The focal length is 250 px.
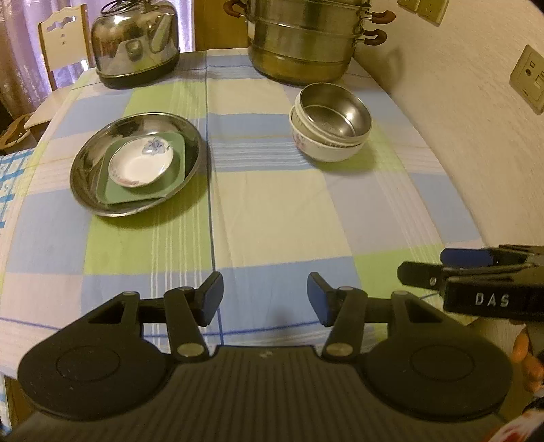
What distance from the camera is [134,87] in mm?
485

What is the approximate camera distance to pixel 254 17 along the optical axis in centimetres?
41.6

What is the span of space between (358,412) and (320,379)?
0.013 meters

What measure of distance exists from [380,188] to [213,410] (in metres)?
0.403

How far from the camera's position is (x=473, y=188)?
36.7 centimetres

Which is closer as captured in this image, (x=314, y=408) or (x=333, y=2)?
(x=314, y=408)

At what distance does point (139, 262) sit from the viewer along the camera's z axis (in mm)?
282

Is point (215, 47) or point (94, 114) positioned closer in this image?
point (94, 114)

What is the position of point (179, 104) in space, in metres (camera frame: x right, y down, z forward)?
(-0.174, -0.226, 0.458)

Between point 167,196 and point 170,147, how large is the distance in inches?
4.05

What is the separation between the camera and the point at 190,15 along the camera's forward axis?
517mm

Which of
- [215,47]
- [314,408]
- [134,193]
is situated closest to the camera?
[314,408]

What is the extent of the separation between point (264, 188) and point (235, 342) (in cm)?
21.0

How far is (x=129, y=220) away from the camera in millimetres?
310

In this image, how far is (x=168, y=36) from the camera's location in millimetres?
423

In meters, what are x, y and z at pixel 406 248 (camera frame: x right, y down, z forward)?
(0.204, 0.047, 0.325)

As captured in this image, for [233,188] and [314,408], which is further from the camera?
[233,188]

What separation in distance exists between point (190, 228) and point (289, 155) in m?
0.196

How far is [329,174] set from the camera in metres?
0.385

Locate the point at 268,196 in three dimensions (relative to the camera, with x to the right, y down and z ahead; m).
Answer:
(0.004, -0.027, 0.352)

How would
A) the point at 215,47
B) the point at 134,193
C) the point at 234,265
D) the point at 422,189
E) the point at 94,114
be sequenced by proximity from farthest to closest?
the point at 215,47
the point at 94,114
the point at 422,189
the point at 134,193
the point at 234,265

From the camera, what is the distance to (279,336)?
0.831 feet

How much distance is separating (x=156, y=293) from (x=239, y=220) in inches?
5.50
